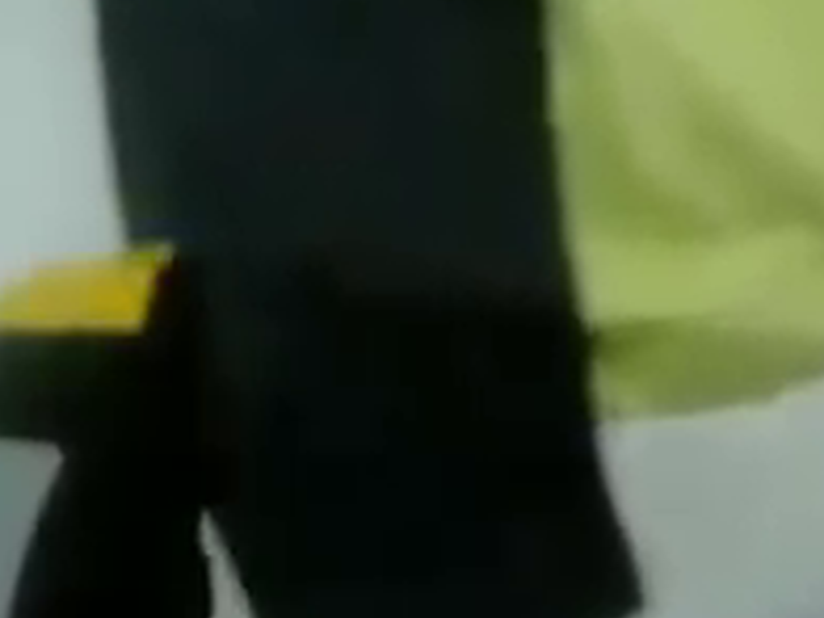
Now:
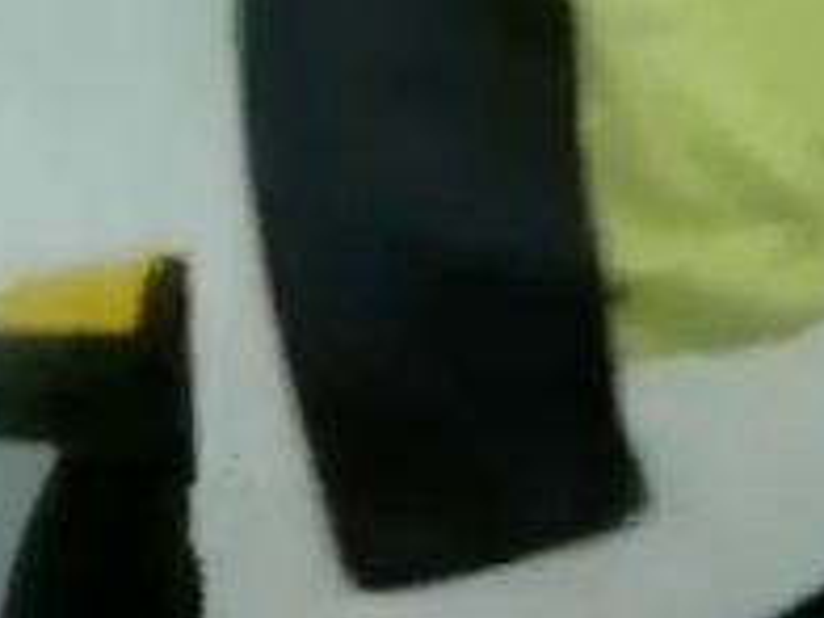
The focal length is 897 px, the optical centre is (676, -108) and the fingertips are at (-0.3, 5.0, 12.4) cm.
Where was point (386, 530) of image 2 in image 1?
out of view
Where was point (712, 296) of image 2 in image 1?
[716, 333]
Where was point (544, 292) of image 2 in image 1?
[507, 329]
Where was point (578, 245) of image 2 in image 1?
[547, 274]
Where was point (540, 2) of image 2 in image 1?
out of view
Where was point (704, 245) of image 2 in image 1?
[705, 265]
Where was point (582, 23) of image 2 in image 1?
out of view
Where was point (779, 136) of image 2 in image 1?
[801, 109]
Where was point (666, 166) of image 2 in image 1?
[656, 153]
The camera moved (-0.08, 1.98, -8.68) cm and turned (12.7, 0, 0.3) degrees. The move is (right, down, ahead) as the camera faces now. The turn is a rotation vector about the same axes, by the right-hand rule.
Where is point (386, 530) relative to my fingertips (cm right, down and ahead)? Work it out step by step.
Same point in image 1: out of view, so can't triangulate
Depth by eye ≈ 18.3 cm
Right of the camera ≈ -7.7 cm
Down from the camera ≈ 16.9 cm
Offset = (right, down, depth) − fingertips = (-7.7, 16.9, 18.3) − (-0.3, 5.0, 12.4) = (-7.4, 11.9, 5.9) cm
Between the fingers? no
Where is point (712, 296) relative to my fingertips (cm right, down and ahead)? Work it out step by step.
Same point in image 1: (716, 333)
Lens distortion: large, but it mostly cancels out here
With the camera's turn undone = (716, 333) rotated by (-12.7, 0, -0.3) degrees = (725, 615)
Disparity in y = 615 − 296 = 319 px
Pixels from centre = 615 − (-108) = 723 px
Depth = (focal length × move down − pixels from centre × move ahead) ÷ disparity = (897 × 1.98 − 723 × (-8.68)) ÷ 319 = (1776.06 − (-6275.64)) ÷ 319 = 8051.7 ÷ 319 = 25.2 cm
Right of the camera ≈ 1.1 cm
Down from the camera ≈ 12.3 cm
Offset = (right, down, depth) − fingertips = (1.1, 12.3, 25.2) − (-0.3, 5.0, 12.4) = (1.4, 7.3, 12.8) cm
Between the fingers? no
